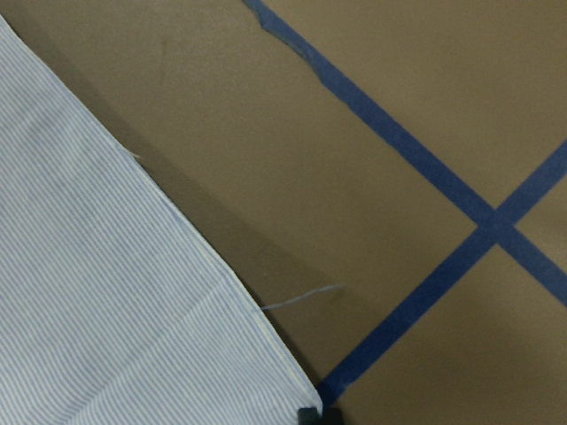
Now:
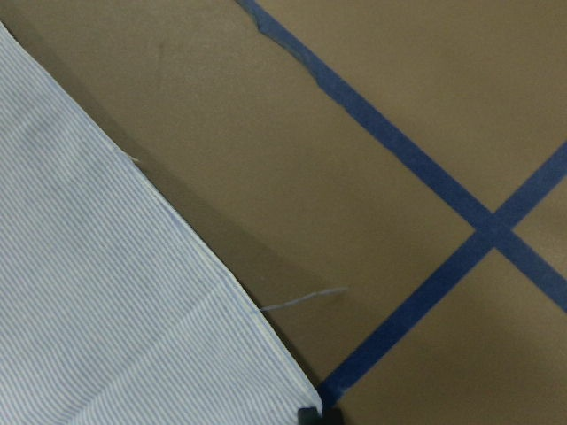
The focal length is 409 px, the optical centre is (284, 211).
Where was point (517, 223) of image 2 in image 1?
[519, 219]
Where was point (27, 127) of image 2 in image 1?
[30, 124]
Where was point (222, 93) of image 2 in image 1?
[225, 90]
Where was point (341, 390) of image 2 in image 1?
[342, 387]
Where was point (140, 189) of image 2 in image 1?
[143, 185]
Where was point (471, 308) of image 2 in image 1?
[473, 304]
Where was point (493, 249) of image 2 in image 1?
[496, 245]
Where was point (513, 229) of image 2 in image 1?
[515, 225]
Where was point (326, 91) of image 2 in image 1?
[329, 88]
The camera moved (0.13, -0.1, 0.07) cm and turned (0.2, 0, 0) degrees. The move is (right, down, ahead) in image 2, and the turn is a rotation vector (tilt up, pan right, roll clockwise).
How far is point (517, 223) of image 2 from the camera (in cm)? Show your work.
Match in image 1: (519, 219)
Lens distortion: small
Without the rotation = (519, 219) rotated by (-0.2, 0, 0) degrees = (519, 220)
Disparity in y = 220 − 223 = -3 px, too small to triangulate
Depth by eye ≈ 17.5 cm
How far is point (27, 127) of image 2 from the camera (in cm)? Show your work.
Match in image 1: (30, 124)
Lens distortion: small
Without the rotation = (30, 124) rotated by (-0.2, 0, 0) degrees = (30, 125)
Disparity in x = 30 − 27 = 3 px, too small to triangulate
Depth by eye ≈ 21.8 cm
